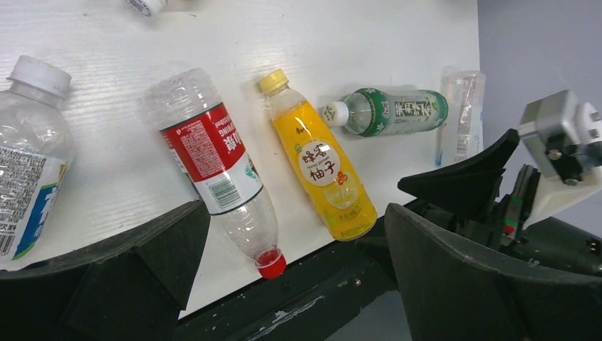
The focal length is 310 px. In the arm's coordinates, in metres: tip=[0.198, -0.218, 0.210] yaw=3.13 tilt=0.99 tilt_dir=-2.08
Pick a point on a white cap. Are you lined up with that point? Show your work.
White cap: pixel (34, 72)
Spot straight below the gripper: (198, 182)
Offset right in the image ~ -0.109 m
Offset up in the image ~ 0.081 m
Image right, in the arm's axes = (cos(yaw), sin(yaw)) = (cos(3.13), sin(3.13)) = (-1.000, 0.012)
Image up, in the arm's axes = (-sin(yaw), cos(yaw)) = (-0.012, -1.000)
Move = offset right * image right + offset up * image up = -0.109 * (-1.000, 0.012) + 0.081 * (-0.012, -1.000) = (0.108, -0.082) m
Target = tip + move = (0.198, -0.218) + (0.108, -0.082) = (0.306, -0.300) m
Length of the move = sqrt(0.108**2 + (-0.082)**2) = 0.136 m
Lined up (within 0.02 m)? 0.136 >= 0.02, so no
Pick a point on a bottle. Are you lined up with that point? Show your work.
Bottle: pixel (320, 163)
Spot straight below the gripper: (198, 182)
Offset right in the image ~ 0.132 m
Offset up in the image ~ 0.016 m
Image right, in the arm's axes = (cos(yaw), sin(yaw)) = (cos(3.13), sin(3.13)) = (-1.000, 0.012)
Image up, in the arm's axes = (-sin(yaw), cos(yaw)) = (-0.012, -1.000)
Move = offset right * image right + offset up * image up = 0.132 * (-1.000, 0.012) + 0.016 * (-0.012, -1.000) = (-0.132, -0.014) m
Target = tip + move = (0.198, -0.218) + (-0.132, -0.014) = (0.066, -0.232) m
Length of the move = sqrt((-0.132)**2 + (-0.014)**2) = 0.133 m
Lined up (within 0.02 m)? 0.133 >= 0.02, so no
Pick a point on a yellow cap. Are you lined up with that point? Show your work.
Yellow cap: pixel (275, 79)
Spot straight below the gripper: (198, 182)
Offset right in the image ~ 0.087 m
Offset up in the image ~ 0.105 m
Image right, in the arm's axes = (cos(yaw), sin(yaw)) = (cos(3.13), sin(3.13)) = (-1.000, 0.012)
Image up, in the arm's axes = (-sin(yaw), cos(yaw)) = (-0.012, -1.000)
Move = offset right * image right + offset up * image up = 0.087 * (-1.000, 0.012) + 0.105 * (-0.012, -1.000) = (-0.088, -0.104) m
Target = tip + move = (0.198, -0.218) + (-0.088, -0.104) = (0.110, -0.322) m
Length of the move = sqrt((-0.088)**2 + (-0.104)**2) = 0.136 m
Lined up (within 0.02 m)? 0.136 >= 0.02, so no
